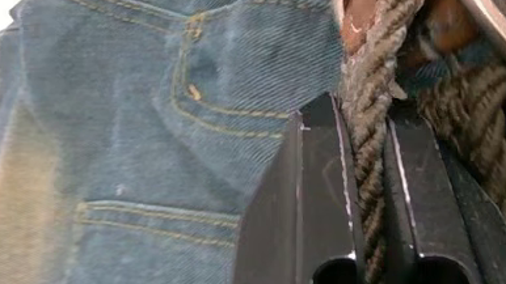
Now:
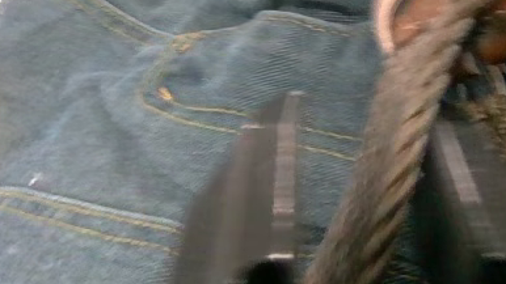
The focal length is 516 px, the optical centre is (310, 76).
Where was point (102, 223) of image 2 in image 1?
[189, 226]
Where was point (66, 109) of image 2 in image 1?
[122, 115]
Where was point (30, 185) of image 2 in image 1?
[118, 196]
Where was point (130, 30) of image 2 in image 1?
[150, 19]
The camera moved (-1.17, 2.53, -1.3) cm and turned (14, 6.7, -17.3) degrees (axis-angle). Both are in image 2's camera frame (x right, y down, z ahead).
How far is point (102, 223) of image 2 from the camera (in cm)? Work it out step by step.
In image 1: (189, 226)
Lens distortion: small
Without the rotation = (189, 226) rotated by (-14, -6.7, 17.3) degrees = (41, 323)
Shift in y = 323 - 223 = 100 px
Pixels from centre = 323 - 76 = 247 px
Depth = (focal length × move down - pixels from centre × move ahead) / shift = (516 × 2.53 - 247 × (-1.3)) / 100 = (1305.48 - (-321.1)) / 100 = 1626.58 / 100 = 16.3 cm
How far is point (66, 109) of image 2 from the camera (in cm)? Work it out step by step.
In image 1: (122, 115)
Lens distortion: small
Without the rotation = (122, 115) rotated by (-14, -6.7, 17.3) degrees = (19, 176)
Shift in y = 176 - 109 = 67 px
Pixels from centre = 176 - 76 = 100 px
Depth = (focal length × move down - pixels from centre × move ahead) / shift = (516 × 2.53 - 100 × (-1.3)) / 67 = (1305.48 - (-130)) / 67 = 1435.48 / 67 = 21.4 cm
